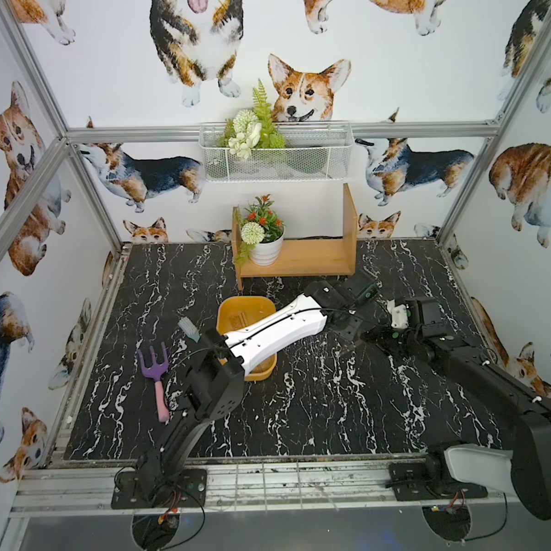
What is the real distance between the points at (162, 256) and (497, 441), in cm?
109.5
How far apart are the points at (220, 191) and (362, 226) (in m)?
0.52
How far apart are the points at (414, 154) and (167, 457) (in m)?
1.01
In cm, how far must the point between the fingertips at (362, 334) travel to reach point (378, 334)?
11.0
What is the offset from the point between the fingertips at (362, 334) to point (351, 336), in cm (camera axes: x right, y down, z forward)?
-5.7, -2.0, -12.6
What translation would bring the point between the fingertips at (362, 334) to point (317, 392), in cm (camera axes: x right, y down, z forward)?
-11.5, 15.2, 0.5
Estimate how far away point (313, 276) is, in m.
1.14
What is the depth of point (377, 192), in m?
1.13
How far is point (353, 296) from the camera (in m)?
0.66
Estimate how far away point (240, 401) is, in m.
0.56
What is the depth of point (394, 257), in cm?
119.8
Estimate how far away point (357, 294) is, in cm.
66.4
